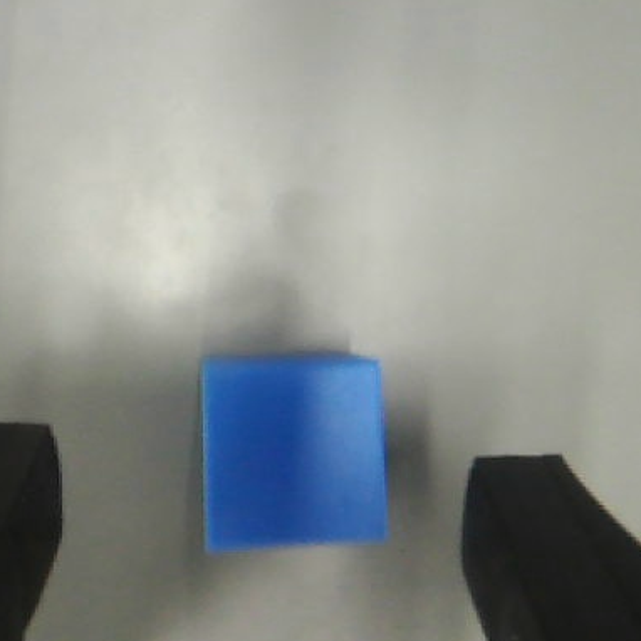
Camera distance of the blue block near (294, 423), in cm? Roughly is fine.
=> 16 centimeters
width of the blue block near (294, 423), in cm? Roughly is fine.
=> 3 centimeters
